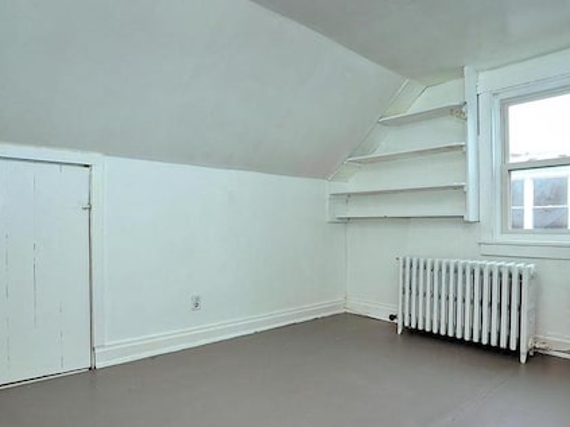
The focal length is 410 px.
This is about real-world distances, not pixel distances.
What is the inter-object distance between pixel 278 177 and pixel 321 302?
4.81ft

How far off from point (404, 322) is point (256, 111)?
2299 millimetres

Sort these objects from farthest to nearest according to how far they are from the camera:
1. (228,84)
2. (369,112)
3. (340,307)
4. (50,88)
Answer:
1. (340,307)
2. (369,112)
3. (228,84)
4. (50,88)

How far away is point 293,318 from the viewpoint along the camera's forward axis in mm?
4235

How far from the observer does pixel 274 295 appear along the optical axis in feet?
13.5

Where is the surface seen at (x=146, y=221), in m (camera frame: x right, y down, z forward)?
(-1.08, 0.07, 3.32)

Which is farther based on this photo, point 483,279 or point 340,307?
point 340,307

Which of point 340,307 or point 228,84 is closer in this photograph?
point 228,84

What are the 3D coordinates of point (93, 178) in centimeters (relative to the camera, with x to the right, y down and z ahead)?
(-137, -25, 310)

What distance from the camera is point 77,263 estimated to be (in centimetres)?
301

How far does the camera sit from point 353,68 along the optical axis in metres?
3.37

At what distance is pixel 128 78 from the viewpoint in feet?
8.91

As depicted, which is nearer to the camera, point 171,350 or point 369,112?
point 171,350

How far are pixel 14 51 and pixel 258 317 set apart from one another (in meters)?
2.73

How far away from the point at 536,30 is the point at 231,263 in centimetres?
299

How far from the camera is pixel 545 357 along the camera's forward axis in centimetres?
297

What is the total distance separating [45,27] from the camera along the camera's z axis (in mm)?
2289

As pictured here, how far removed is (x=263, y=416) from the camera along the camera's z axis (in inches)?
84.8

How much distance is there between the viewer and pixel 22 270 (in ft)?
9.22

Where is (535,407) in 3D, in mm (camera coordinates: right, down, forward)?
(1400, 1083, 2152)

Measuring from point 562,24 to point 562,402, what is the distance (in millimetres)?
2396

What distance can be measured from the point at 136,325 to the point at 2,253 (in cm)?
101

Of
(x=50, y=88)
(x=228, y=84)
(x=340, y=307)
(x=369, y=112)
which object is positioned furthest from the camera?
(x=340, y=307)
